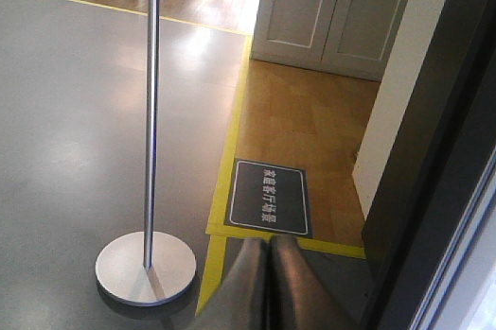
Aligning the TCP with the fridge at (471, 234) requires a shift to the right.
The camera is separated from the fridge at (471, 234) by 479 mm.
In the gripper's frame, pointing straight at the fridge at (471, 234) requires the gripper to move down.
